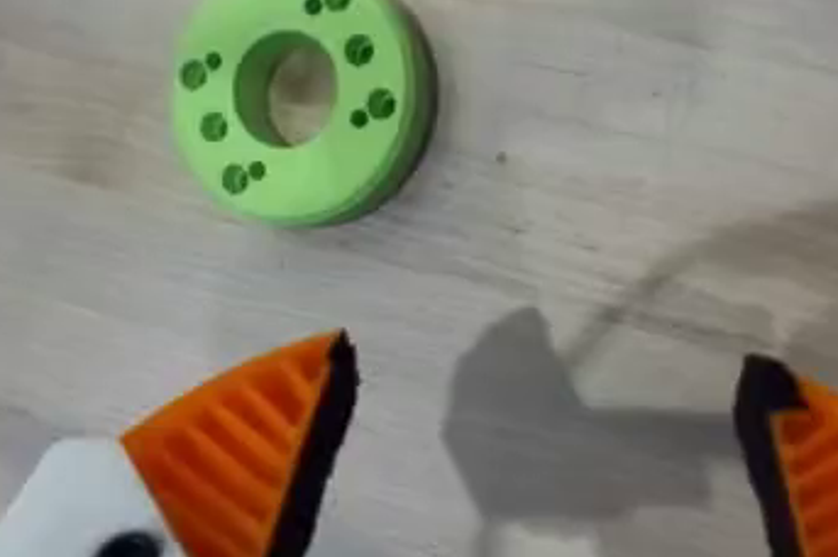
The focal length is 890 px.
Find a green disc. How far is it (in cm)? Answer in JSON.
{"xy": [296, 3], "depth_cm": 29.0}
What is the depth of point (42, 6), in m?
0.336
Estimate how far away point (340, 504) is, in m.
0.317
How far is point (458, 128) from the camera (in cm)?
29.9
